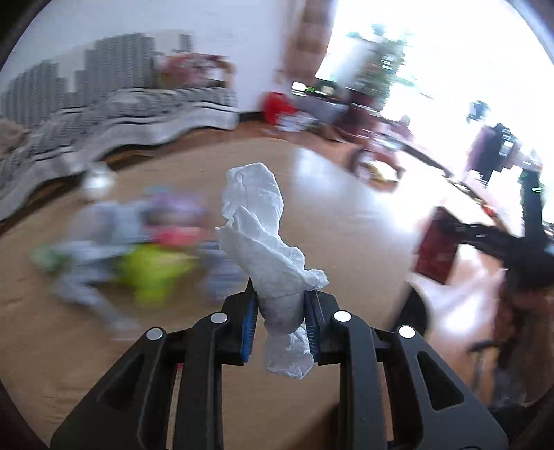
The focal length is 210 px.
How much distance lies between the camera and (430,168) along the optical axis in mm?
2465

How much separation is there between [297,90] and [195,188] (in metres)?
2.568

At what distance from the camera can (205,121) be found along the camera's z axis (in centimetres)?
94.9

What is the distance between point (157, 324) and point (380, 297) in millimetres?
293

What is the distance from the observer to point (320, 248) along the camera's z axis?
320 millimetres

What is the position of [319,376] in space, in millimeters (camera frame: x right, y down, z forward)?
(45, 163, 181)

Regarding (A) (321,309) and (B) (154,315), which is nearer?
(A) (321,309)

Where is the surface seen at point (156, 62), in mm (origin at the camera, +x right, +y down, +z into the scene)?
(-783, -1049, 902)

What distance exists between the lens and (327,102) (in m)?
2.178

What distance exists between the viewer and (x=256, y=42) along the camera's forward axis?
1.484m

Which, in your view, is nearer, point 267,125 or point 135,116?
point 135,116

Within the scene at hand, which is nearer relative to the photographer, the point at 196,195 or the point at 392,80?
the point at 196,195

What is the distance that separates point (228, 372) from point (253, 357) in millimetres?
32

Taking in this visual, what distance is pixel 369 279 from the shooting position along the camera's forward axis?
0.958ft

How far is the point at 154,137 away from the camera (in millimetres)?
786

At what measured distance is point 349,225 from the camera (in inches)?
14.78

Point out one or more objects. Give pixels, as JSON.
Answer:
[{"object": "crumpled white tissue", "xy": [267, 242]}]

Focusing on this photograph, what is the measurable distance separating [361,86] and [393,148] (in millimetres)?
987
